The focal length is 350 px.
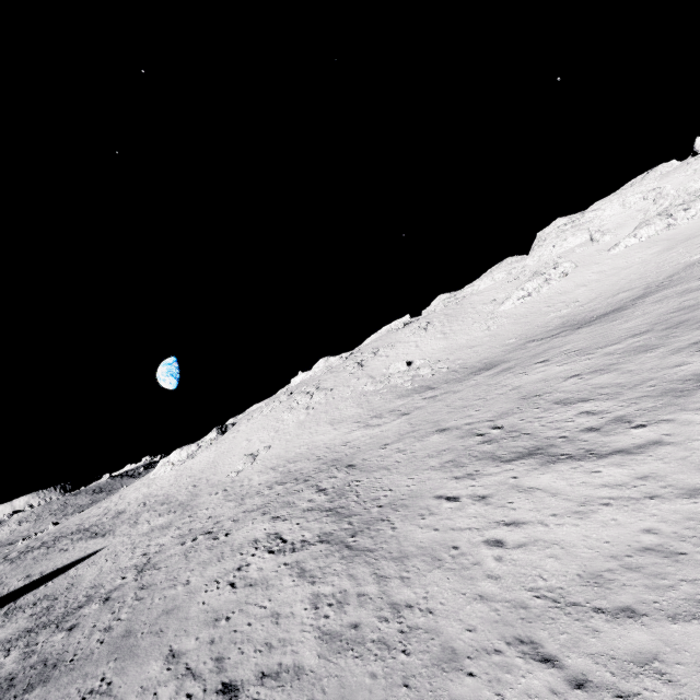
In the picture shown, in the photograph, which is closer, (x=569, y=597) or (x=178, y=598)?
(x=569, y=597)

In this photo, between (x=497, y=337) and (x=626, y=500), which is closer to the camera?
(x=626, y=500)

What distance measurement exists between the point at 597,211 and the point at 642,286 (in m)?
34.2

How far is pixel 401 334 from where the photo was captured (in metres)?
59.0

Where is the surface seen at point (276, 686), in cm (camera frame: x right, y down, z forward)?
(-196, 895, 931)

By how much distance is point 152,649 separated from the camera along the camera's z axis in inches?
507

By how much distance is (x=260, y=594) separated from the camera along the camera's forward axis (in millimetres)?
13703

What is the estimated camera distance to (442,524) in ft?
43.8

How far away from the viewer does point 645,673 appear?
643 cm

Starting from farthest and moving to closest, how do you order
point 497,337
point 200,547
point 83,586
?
point 497,337, point 83,586, point 200,547

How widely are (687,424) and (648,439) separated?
1302 mm

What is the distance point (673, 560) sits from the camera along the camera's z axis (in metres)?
8.22

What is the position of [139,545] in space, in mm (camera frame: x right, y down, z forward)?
(-17765, 16473, 29531)

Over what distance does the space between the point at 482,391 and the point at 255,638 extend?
2073 cm

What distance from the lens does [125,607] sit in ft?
57.4

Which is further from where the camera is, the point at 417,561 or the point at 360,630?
the point at 417,561

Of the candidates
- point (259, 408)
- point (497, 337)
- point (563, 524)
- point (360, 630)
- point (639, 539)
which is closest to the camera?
point (639, 539)

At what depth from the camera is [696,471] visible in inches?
411

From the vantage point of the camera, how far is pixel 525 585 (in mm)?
9359

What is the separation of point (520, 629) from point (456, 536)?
4109mm

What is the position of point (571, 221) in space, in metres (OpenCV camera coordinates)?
(40.28, -23.37, 63.66)

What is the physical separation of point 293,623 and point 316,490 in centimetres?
1078

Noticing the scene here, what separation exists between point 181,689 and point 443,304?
6388 centimetres
